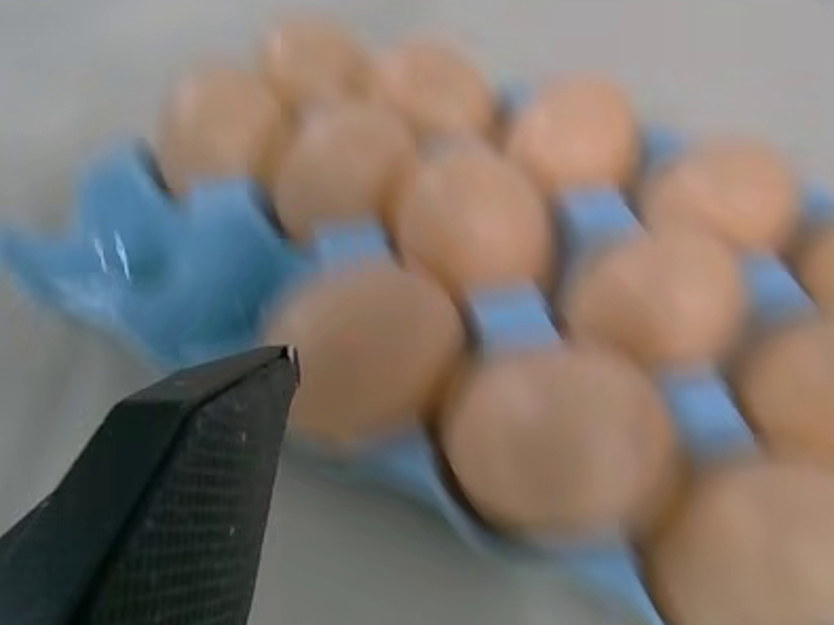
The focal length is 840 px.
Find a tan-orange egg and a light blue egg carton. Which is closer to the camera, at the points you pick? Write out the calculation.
Tan-orange egg: pixel (657, 296), depth ≈ 20.9 cm
Light blue egg carton: pixel (182, 279), depth ≈ 23.5 cm
Depths: 20.9 < 23.5
Closer to the camera: tan-orange egg
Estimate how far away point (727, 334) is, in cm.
21.3
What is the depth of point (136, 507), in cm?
6.3
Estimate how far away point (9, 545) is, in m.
0.061
